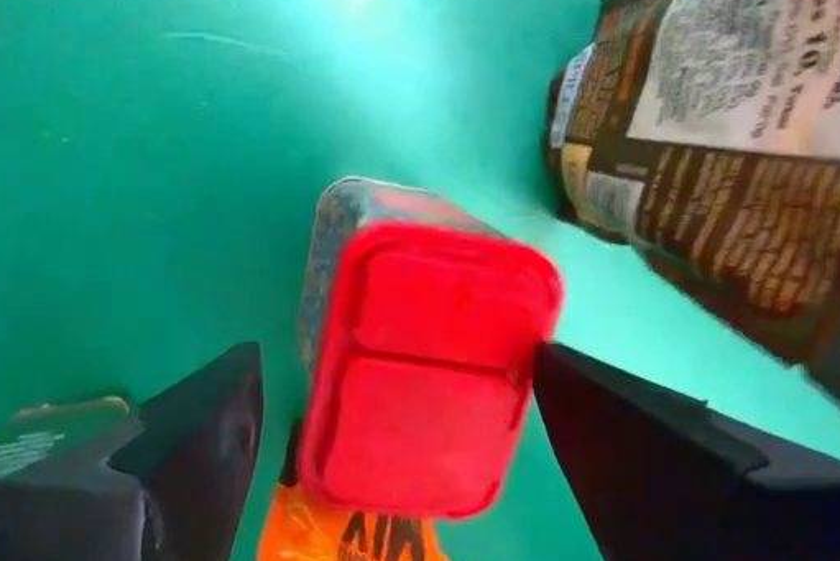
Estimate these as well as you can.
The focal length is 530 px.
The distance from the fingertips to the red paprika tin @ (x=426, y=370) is 9 millimetres.
